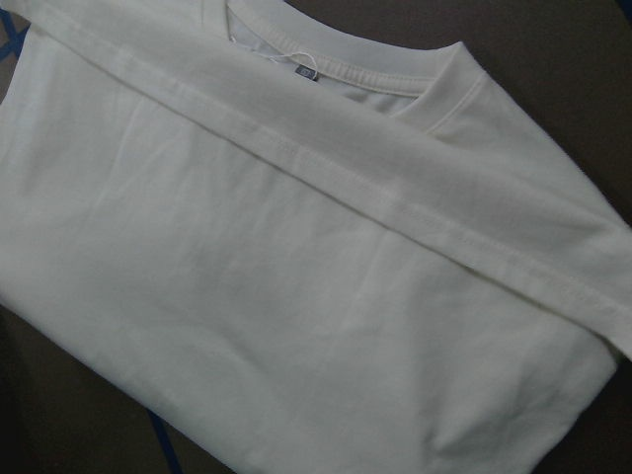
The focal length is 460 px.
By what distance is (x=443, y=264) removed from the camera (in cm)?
27.9

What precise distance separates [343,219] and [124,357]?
193 mm

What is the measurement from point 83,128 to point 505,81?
1.005 feet

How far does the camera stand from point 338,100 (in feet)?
0.964

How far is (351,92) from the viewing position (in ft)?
0.958

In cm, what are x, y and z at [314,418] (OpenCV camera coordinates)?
(-0.2, 11.7, 29.3)

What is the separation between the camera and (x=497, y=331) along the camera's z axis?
0.273 m

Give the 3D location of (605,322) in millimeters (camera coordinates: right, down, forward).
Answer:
(159, 48, 251)

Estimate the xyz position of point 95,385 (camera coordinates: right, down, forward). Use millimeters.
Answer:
(-178, 120, 366)

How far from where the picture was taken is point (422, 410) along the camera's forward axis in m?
0.277

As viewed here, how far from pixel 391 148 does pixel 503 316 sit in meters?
0.122

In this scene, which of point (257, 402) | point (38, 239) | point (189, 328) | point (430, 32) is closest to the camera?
point (430, 32)

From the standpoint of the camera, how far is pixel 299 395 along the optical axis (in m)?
0.299

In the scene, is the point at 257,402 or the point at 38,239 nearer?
the point at 257,402

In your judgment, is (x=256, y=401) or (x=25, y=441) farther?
(x=25, y=441)

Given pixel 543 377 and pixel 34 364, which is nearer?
pixel 543 377

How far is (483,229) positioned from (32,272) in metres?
0.347

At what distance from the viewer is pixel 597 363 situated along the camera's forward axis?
0.256 metres

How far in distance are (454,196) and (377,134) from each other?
6.1 cm

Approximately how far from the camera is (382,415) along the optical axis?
281mm

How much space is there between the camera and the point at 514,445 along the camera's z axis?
0.267m

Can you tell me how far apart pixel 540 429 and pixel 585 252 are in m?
0.105

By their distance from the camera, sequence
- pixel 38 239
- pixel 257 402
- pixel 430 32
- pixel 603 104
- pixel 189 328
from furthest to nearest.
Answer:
pixel 38 239 → pixel 189 328 → pixel 257 402 → pixel 430 32 → pixel 603 104
